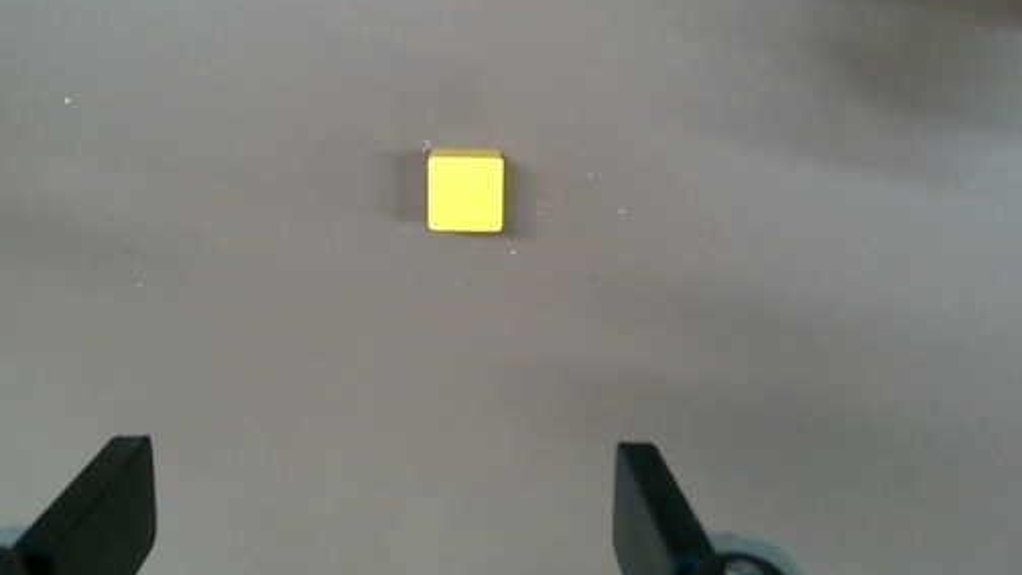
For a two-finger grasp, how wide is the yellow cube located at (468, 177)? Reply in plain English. About 0.050 m, judging by the image.
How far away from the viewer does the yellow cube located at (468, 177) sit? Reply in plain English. It's about 0.519 m away.
